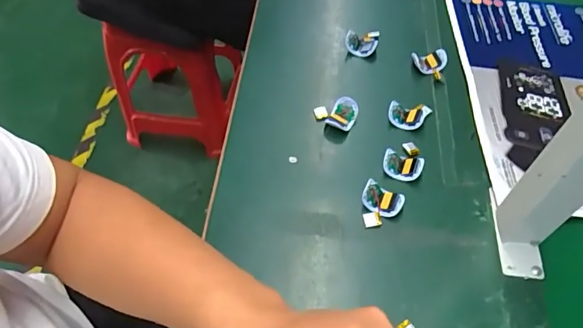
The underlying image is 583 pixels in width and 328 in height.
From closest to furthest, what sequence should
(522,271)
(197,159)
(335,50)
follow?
(522,271), (335,50), (197,159)

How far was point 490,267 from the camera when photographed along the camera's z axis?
1.444ft

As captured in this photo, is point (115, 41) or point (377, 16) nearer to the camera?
point (377, 16)

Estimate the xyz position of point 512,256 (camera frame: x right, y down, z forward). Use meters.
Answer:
(0.219, 0.092, 0.444)

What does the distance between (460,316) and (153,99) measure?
142.6 cm

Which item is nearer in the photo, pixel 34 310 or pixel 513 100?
pixel 34 310

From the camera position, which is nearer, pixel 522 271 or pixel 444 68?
pixel 522 271

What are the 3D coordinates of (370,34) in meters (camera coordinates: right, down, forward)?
(0.110, -0.181, 0.626)

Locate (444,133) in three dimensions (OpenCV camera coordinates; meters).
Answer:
(0.182, -0.036, 0.536)

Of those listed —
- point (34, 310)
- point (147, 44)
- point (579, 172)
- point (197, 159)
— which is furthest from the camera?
point (197, 159)

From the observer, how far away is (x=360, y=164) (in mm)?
511

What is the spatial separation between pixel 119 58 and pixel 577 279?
3.696 feet

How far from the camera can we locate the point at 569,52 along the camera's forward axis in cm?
62.8

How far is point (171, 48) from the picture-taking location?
1141mm

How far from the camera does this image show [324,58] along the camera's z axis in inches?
24.34

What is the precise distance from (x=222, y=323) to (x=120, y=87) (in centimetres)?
115.7

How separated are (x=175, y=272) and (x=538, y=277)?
1.119ft

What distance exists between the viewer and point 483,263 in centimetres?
44.3

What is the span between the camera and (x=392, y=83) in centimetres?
59.2

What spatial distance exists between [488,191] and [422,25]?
0.272 meters

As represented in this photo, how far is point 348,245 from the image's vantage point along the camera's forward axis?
0.455 metres

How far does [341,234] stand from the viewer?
46.1cm

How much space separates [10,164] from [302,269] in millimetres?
264
